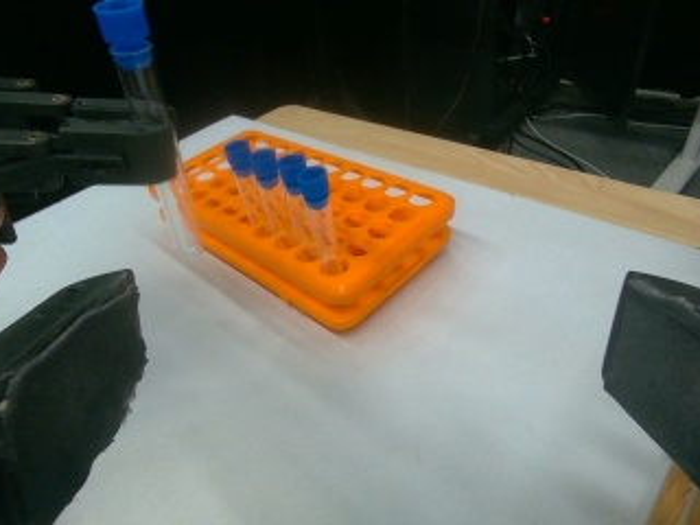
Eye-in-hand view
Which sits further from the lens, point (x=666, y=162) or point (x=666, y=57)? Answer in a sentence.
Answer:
Of point (x=666, y=57) and point (x=666, y=162), the camera is farther from point (x=666, y=57).
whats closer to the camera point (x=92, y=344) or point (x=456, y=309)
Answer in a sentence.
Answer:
Between point (x=92, y=344) and point (x=456, y=309), the one closer to the camera is point (x=92, y=344).
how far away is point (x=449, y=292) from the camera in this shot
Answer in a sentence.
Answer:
The z-distance from the camera to point (x=449, y=292) is 33.3cm.
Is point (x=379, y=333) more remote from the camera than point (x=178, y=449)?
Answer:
Yes
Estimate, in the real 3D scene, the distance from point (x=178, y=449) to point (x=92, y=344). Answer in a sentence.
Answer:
The direct distance between point (x=178, y=449) and point (x=92, y=344) works out to 21.9cm.
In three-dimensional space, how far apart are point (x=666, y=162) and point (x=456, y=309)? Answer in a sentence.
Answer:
The distance separating point (x=666, y=162) and point (x=456, y=309) is roughly 160.4cm.
